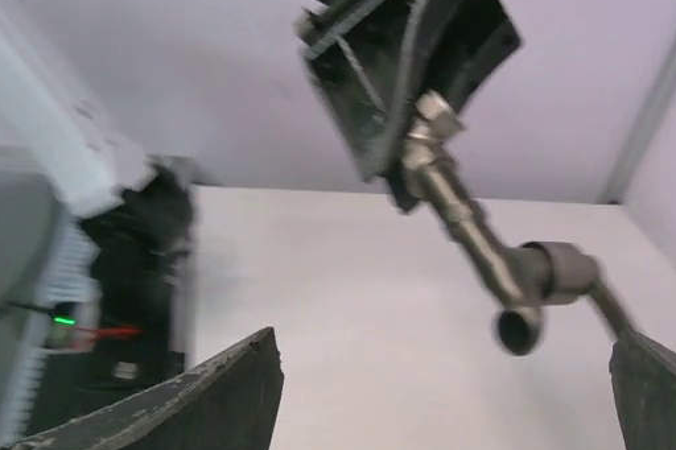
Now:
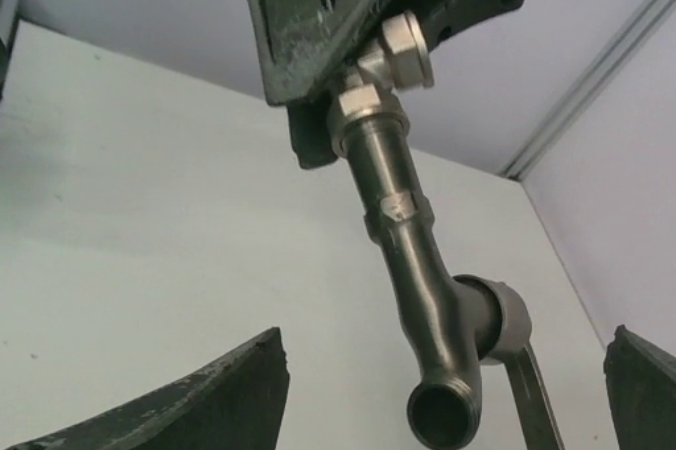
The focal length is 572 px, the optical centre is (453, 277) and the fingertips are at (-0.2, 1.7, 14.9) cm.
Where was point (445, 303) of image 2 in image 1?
[506, 260]
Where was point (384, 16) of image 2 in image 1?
[416, 99]
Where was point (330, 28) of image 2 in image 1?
[386, 122]
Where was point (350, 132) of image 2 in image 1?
[418, 178]
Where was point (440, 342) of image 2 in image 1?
[505, 282]
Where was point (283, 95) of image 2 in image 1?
[369, 173]
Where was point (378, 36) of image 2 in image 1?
[416, 113]
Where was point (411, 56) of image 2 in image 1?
[443, 117]
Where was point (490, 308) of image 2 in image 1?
[543, 259]
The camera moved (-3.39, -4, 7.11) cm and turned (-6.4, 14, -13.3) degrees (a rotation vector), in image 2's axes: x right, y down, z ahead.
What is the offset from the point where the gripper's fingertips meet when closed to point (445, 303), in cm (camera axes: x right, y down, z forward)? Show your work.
Same point in image 1: (506, 260)
Lens distortion: small
With the camera's turn undone = (506, 260) rotated by (6.4, -14, 13.3) degrees = (376, 192)
Parallax in y = 192 − 303 = -111 px
Pixels from centre = 192 − 277 = -85 px
Depth = (focal length × move down − pixels from centre × move ahead) / parallax = (572 × (-4) − (-85) × 7.11) / (-111) = (-2288 − (-604.35)) / (-111) = -1683.65 / (-111) = 15.2 cm
Right of the camera = (x − centre x) × depth / focal length = (445 − 453) × 15.2 / 572 = -0.2 cm
Down from the camera = (y − centre y) × depth / focal length = (303 − 277) × 15.2 / 572 = 0.7 cm
From the fingertips = (right, down, depth) − fingertips = (-0.2, 0.7, 15.2) − (-0.2, 1.7, 14.9) = (0.0, -1.0, 0.3) cm
Between the fingers? maybe
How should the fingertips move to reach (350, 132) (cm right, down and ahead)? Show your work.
Same point in image 1: (418, 178)
Lens distortion: small
With the camera's turn undone = (418, 178) rotated by (6.4, -14, 13.3) degrees = (305, 82)
Parallax in y = 82 − 132 = -50 px
Pixels from centre = 82 − 277 = -195 px
Depth = (focal length × move down − pixels from centre × move ahead) / parallax = (572 × (-4) − (-195) × 7.11) / (-50) = (-2288 − (-1386.45)) / (-50) = -901.55 / (-50) = 18.0 cm
Right of the camera = (x − centre x) × depth / focal length = (350 − 453) × 18.0 / 572 = -3.2 cm
Down from the camera = (y − centre y) × depth / focal length = (132 − 277) × 18.0 / 572 = -4.6 cm
From the fingertips = (right, down, depth) − fingertips = (-3.2, -4.6, 18.0) − (-0.2, 1.7, 14.9) = (-3.0, -6.3, 3.1) cm
Between the fingers? no
